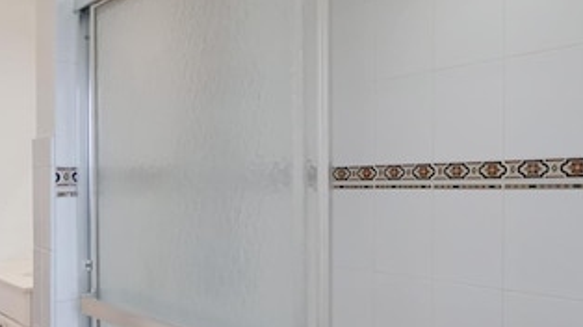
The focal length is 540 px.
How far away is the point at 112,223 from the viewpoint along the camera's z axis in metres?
1.52

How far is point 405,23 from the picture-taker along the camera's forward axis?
180 cm

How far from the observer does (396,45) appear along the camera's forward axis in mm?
1827

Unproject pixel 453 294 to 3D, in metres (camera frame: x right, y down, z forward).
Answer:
(0.50, 0.40, 1.59)

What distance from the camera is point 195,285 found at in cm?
121

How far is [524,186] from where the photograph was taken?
1432 mm

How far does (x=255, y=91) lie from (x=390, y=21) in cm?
97

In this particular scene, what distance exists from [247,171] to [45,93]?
86 centimetres

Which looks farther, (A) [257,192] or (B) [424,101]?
(B) [424,101]

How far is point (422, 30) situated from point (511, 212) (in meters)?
0.66

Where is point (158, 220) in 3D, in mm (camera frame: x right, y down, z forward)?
(-313, 140, 1347)

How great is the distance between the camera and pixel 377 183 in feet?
6.17

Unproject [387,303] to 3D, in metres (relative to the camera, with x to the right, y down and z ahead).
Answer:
(0.33, 0.48, 1.80)

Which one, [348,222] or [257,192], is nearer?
[257,192]

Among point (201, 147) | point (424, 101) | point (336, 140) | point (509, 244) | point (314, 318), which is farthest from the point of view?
point (336, 140)

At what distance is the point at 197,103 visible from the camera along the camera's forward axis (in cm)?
122

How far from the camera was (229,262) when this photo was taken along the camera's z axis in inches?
43.4

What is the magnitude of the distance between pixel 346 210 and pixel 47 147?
0.99 m

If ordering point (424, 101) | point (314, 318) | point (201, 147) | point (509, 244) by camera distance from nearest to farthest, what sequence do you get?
1. point (314, 318)
2. point (201, 147)
3. point (509, 244)
4. point (424, 101)

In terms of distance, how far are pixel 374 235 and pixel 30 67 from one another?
212 centimetres

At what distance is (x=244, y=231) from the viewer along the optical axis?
1.06 metres

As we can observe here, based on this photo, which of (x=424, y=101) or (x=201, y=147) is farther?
(x=424, y=101)

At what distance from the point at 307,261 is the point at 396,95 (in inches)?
41.3
